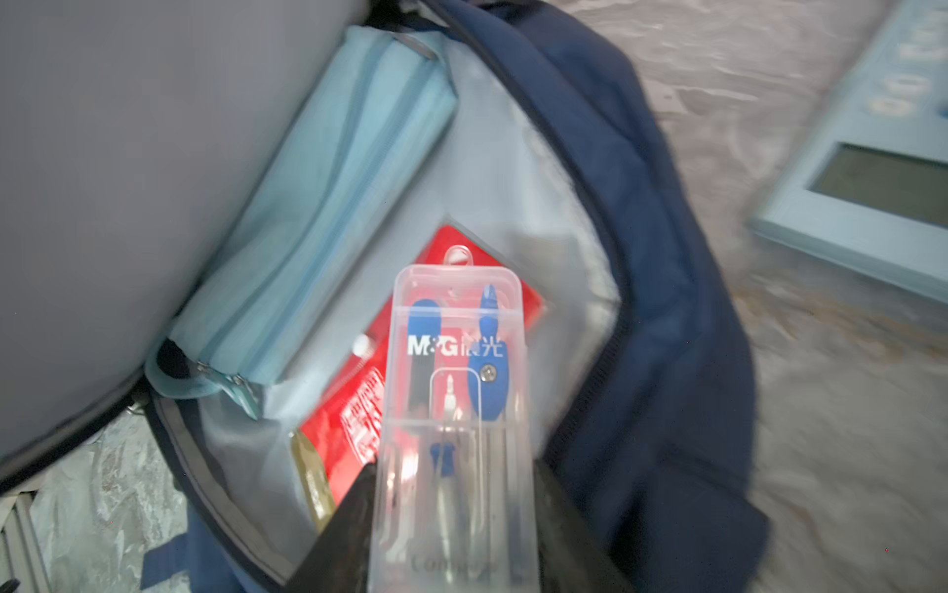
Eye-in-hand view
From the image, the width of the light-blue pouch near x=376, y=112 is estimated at 6.7 centimetres.
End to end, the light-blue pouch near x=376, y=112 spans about 24.3 centimetres.
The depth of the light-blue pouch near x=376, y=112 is 17.2 centimetres.
